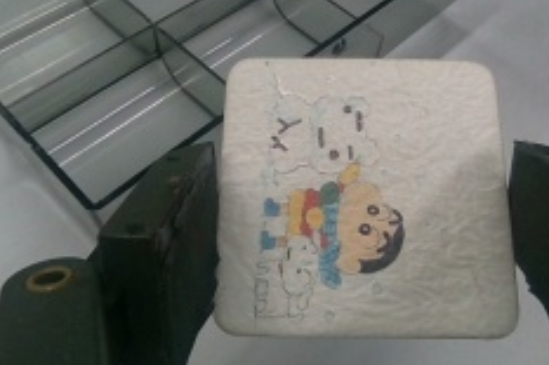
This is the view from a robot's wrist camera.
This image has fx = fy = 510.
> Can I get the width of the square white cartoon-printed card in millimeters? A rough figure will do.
50 millimeters.
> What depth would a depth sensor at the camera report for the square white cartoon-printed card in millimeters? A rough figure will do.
88 millimeters.
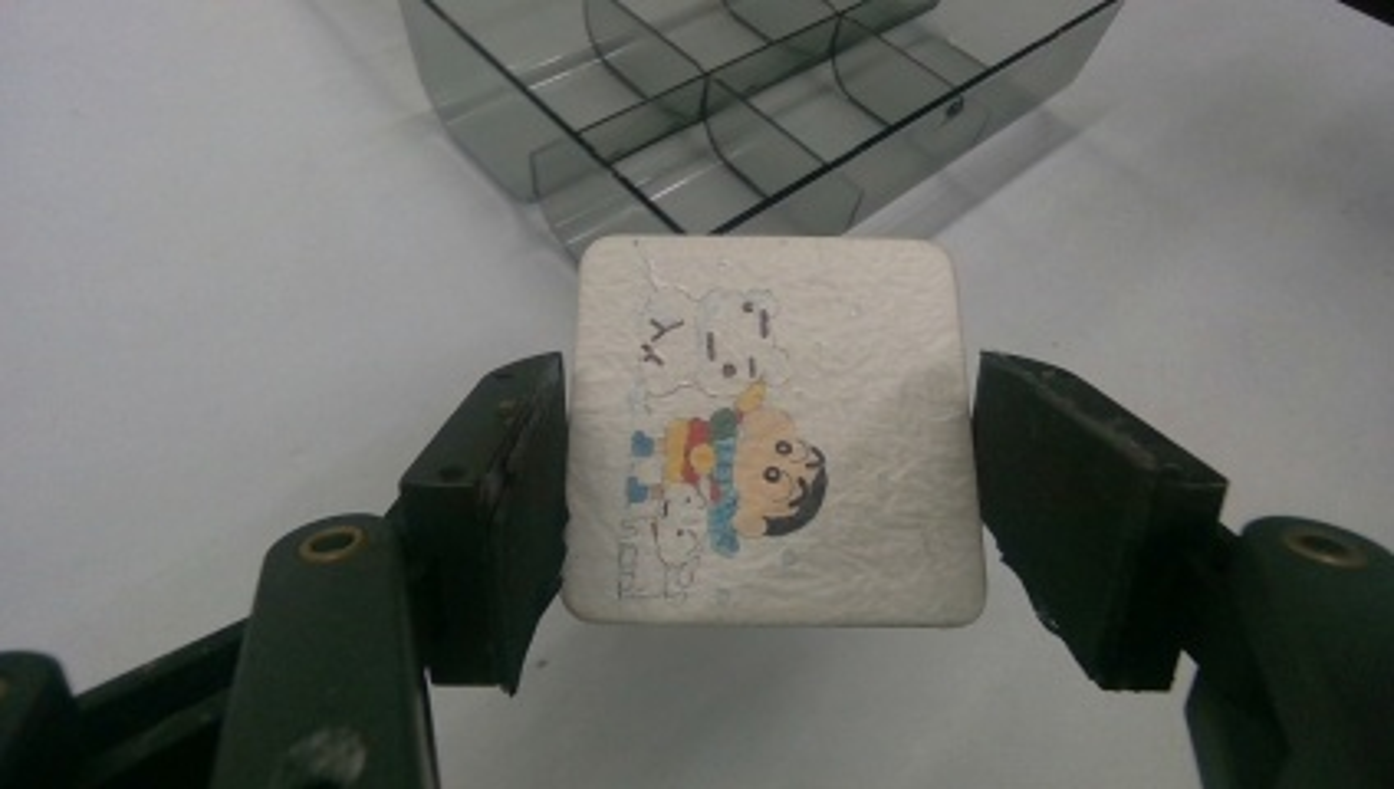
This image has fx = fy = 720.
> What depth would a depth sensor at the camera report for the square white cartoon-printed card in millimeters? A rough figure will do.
87 millimeters.
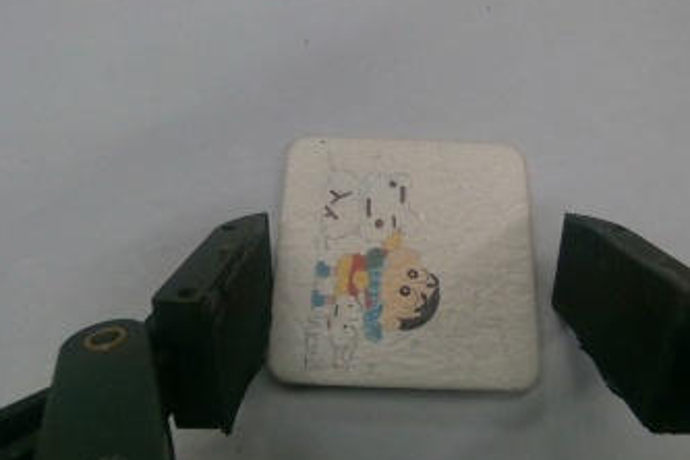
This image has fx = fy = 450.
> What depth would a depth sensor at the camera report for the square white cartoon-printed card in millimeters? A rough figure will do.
87 millimeters.
